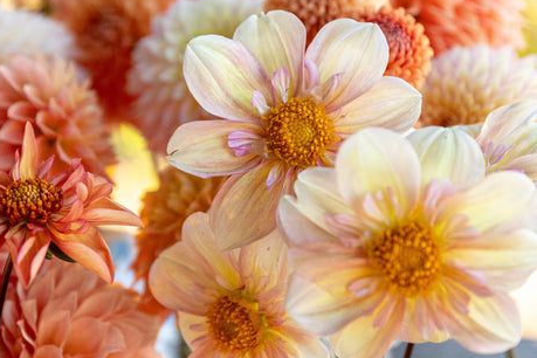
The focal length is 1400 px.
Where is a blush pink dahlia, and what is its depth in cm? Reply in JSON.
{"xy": [281, 110], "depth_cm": 64.6}
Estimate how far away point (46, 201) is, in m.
0.631
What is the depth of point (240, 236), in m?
0.641
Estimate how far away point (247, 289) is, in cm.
66.6
